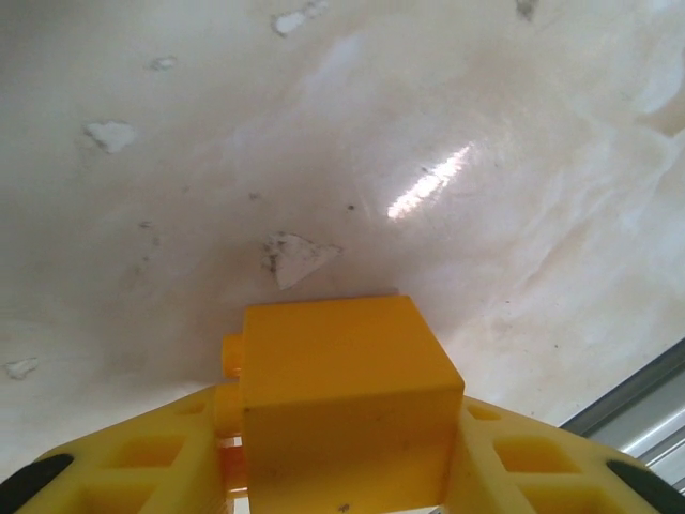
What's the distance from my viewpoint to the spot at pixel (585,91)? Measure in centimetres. 9.2 centimetres
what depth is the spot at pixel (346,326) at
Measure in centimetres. 8.9 centimetres
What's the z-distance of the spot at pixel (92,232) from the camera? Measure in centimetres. 8.2 centimetres
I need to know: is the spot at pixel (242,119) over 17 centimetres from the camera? no
